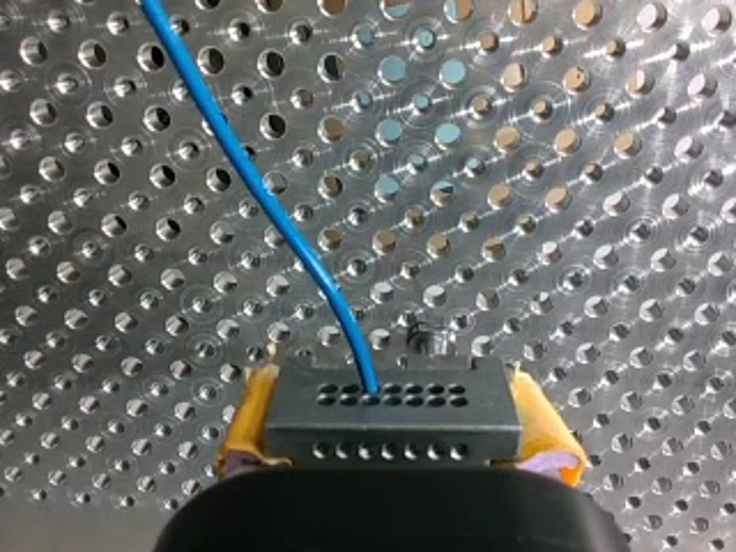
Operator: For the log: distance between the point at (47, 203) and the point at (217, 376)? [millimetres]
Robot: 91
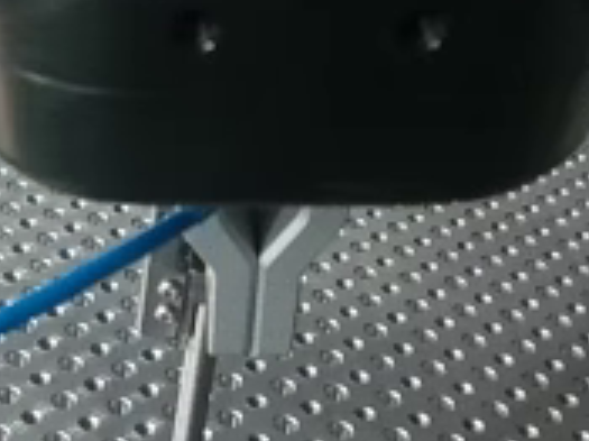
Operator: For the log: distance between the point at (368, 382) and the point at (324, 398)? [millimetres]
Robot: 22
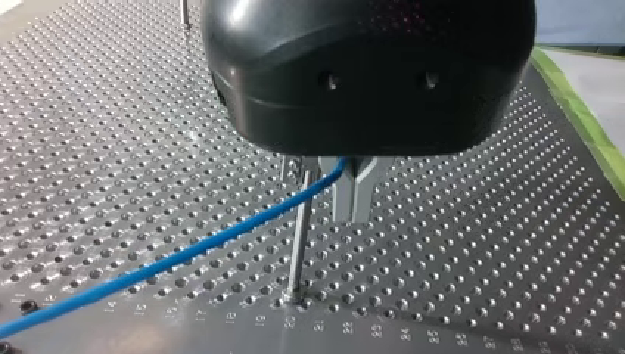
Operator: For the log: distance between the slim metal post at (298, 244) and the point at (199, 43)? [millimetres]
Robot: 459
